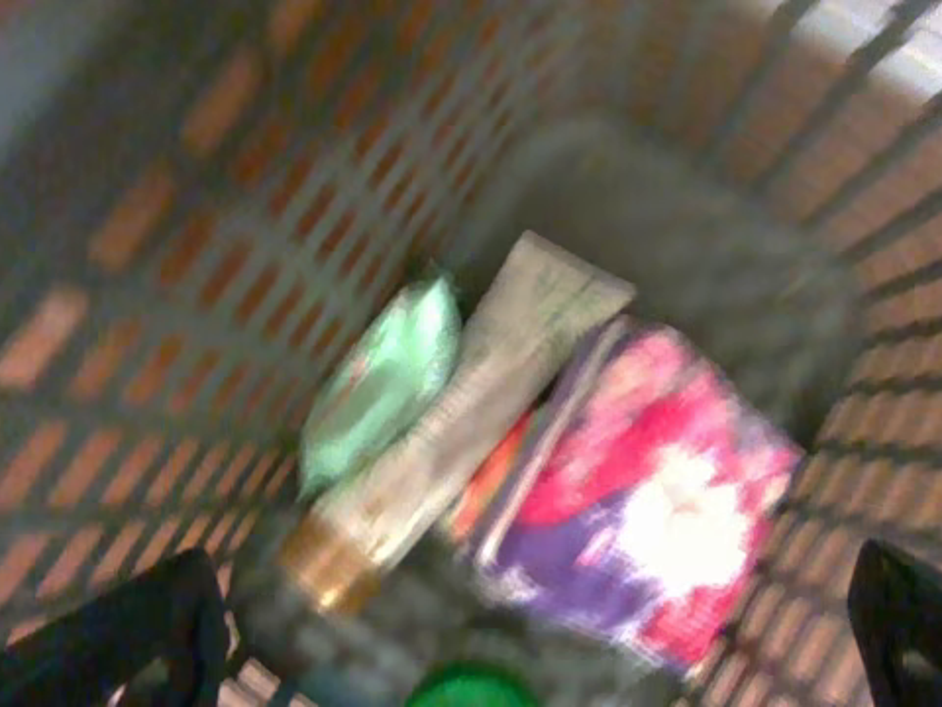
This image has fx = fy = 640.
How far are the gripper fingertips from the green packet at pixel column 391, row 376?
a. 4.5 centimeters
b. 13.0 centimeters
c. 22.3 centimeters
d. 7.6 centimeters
c

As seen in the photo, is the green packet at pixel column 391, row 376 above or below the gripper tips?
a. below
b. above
b

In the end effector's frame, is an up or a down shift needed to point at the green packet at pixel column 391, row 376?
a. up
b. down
b

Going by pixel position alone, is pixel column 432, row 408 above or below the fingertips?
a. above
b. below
a

